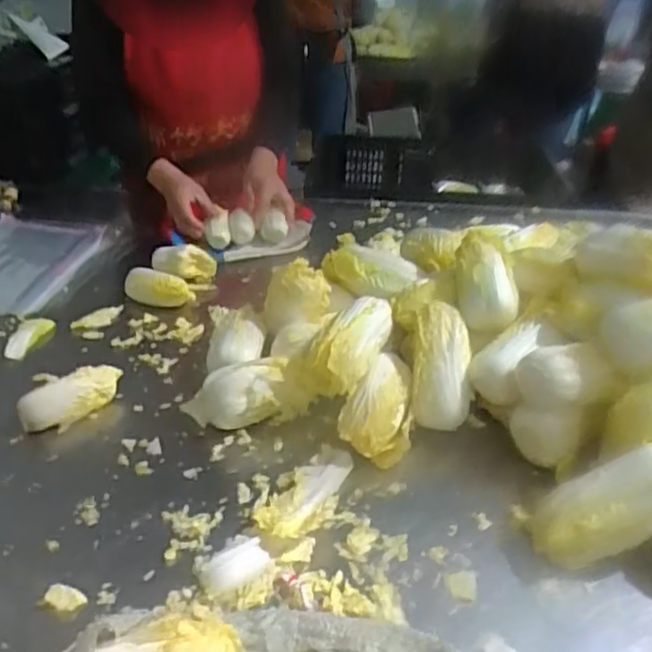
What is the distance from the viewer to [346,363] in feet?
2.375

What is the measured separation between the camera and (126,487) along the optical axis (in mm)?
691

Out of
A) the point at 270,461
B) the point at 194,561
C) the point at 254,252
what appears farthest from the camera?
the point at 254,252

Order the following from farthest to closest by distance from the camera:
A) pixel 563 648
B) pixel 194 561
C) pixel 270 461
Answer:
pixel 270 461, pixel 194 561, pixel 563 648

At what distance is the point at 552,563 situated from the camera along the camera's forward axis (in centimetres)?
61.1

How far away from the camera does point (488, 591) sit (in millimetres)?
596

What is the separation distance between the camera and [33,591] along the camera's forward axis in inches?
22.46

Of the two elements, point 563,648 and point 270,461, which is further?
point 270,461

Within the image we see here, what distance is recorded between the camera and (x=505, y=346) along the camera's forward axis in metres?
0.735

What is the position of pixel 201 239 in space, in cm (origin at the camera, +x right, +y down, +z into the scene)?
(-22.8, -15.9, 116.5)

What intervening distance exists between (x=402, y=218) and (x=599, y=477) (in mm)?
804

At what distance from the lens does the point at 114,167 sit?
56.47 inches

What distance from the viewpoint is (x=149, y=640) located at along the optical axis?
48.1 centimetres

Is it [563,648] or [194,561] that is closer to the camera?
[563,648]

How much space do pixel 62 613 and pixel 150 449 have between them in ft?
0.679

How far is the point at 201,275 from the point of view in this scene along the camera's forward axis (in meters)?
1.060

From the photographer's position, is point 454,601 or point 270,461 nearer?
point 454,601

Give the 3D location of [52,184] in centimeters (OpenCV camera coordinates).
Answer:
(-54.0, -27.8, 125.3)

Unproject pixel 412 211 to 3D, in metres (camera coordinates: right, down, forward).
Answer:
(0.184, -0.243, 1.352)

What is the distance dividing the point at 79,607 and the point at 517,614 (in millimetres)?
393

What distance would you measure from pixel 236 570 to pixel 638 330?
0.458 m

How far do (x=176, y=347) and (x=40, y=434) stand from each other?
223mm

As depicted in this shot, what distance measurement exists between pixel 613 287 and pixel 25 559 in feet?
2.166
